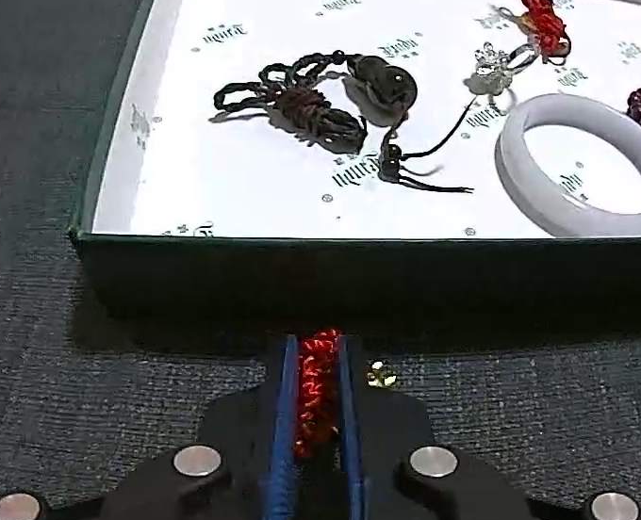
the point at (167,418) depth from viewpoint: 5 in
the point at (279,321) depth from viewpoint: 6 in
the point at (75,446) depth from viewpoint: 5 in
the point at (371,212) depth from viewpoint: 7 in
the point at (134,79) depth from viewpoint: 7 in
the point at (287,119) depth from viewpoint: 8 in
